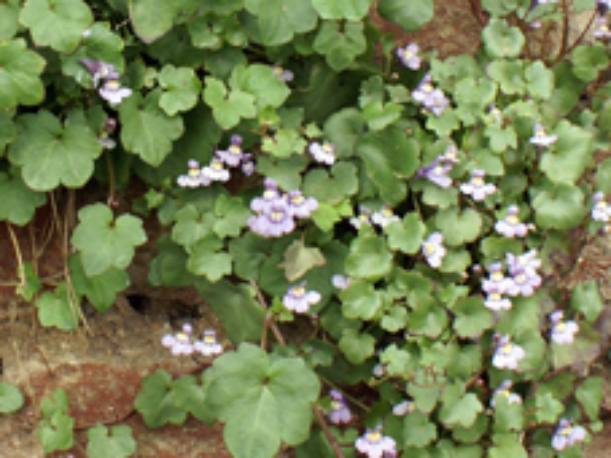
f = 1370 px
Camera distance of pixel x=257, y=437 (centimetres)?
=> 75.8 cm.
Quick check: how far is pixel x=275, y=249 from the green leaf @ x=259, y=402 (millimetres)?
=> 89 mm.
